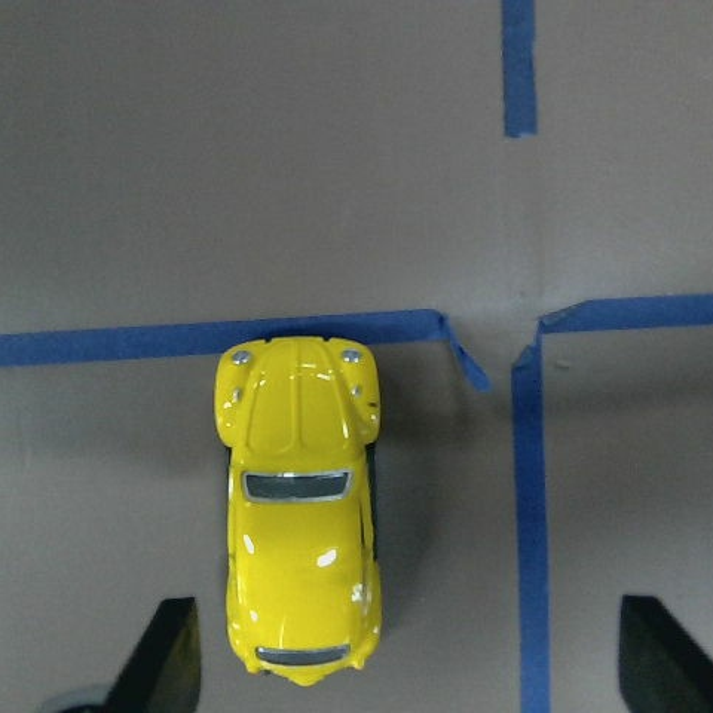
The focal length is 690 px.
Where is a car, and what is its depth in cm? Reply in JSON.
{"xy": [297, 400], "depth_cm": 19.7}
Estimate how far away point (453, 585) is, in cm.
23.1
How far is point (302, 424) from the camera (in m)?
0.196
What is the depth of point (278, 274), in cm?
21.6
